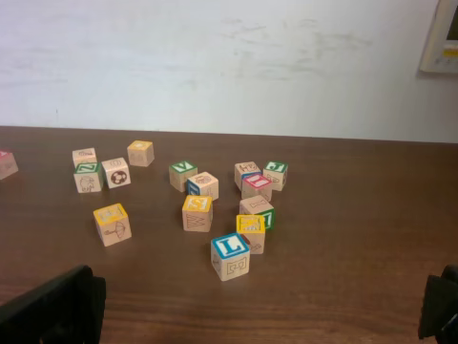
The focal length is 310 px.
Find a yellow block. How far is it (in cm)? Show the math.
Location: (249, 223)
Opposite edges: (237, 224), (264, 224)
Span in the image = 264 − 237 = 27 px
True span ≈ 3.0 cm
Distance = focal length × true span / span in the image = 310 × 3.0 / 27 = 34.4 cm
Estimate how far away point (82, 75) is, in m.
0.566
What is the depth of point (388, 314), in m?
0.282
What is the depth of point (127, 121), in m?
0.613
